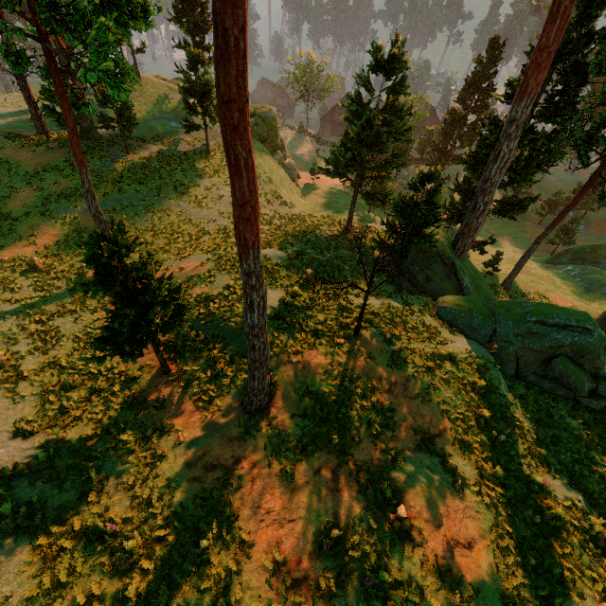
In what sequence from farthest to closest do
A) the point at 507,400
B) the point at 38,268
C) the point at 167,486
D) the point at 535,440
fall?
the point at 38,268
the point at 507,400
the point at 535,440
the point at 167,486

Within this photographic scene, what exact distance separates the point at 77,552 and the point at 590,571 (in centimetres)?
1237

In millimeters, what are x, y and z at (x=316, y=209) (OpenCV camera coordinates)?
(1895, -12870, 41812)

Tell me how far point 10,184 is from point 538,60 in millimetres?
35499

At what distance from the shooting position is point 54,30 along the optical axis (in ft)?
34.7

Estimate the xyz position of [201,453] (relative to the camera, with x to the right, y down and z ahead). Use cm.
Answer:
(-293, 432, 873)

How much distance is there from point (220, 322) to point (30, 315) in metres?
10.1

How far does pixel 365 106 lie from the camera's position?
27312 millimetres

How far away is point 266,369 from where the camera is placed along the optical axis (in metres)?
8.52

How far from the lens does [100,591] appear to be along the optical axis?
604 cm

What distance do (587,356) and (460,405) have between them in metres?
9.46

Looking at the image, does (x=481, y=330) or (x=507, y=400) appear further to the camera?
(x=481, y=330)

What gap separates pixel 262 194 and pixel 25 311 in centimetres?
2389

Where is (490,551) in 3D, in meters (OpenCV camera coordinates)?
(4.69, 6.24, 7.60)

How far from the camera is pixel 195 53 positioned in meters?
26.4

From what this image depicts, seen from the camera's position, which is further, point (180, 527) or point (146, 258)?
point (146, 258)

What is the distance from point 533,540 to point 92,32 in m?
13.4

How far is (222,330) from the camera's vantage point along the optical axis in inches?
487

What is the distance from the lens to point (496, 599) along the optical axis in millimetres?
6797

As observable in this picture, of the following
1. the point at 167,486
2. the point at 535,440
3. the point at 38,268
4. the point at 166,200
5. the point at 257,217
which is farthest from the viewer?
the point at 166,200

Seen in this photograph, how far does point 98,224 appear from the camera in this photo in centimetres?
1759

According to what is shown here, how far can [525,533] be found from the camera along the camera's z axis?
8.09 meters

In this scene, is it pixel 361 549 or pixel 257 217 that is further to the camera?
pixel 361 549
